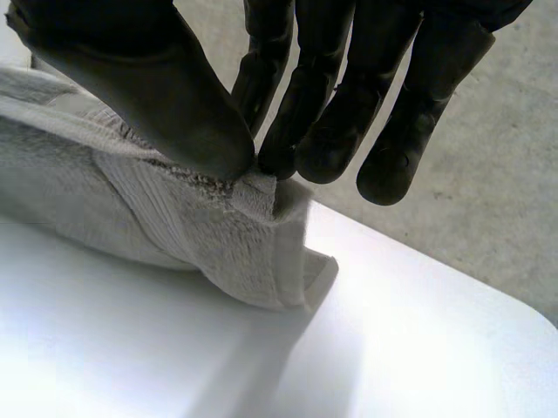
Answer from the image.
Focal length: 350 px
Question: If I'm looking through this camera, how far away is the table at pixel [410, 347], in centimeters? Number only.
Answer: 36.4

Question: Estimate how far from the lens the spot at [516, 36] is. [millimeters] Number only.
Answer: 482

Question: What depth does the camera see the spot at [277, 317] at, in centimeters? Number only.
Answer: 32.5

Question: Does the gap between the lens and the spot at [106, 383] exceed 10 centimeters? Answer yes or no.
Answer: yes

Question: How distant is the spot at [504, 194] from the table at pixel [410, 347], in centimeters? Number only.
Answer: 32.9

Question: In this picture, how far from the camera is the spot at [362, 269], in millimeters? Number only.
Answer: 481

